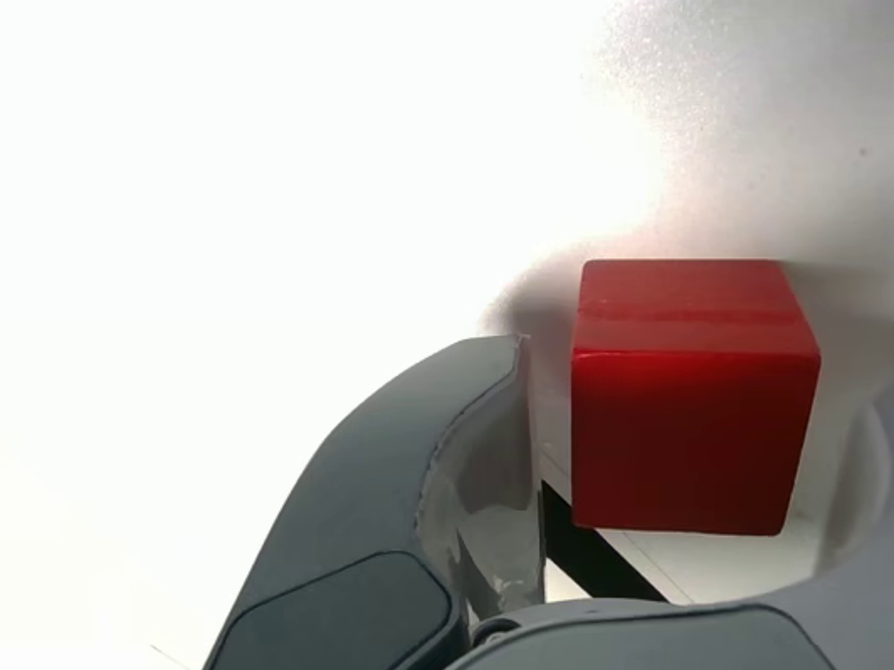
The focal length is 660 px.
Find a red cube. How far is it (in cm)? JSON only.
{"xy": [696, 361], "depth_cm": 10.2}
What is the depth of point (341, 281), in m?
0.152
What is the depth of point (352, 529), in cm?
8.0
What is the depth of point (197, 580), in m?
0.222
